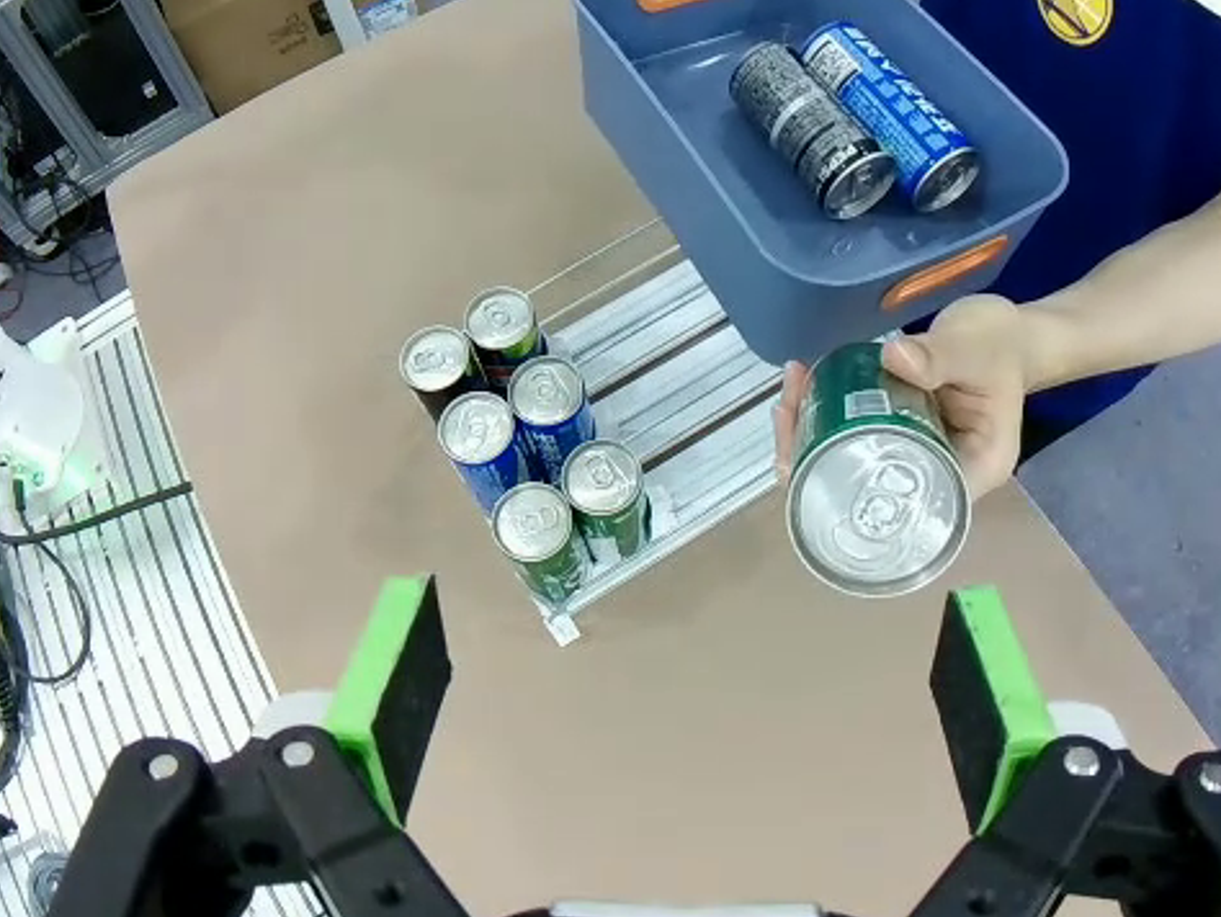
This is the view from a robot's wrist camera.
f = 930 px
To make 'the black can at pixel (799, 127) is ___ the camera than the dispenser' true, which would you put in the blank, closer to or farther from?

Closer to

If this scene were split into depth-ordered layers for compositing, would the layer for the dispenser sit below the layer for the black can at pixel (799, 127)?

Yes

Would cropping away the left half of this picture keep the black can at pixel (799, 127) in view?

Yes

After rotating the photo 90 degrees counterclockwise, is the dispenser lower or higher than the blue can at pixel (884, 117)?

Lower

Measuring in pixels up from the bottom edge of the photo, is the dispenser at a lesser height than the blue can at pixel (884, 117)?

Yes

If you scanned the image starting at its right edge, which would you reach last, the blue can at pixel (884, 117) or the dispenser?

The dispenser

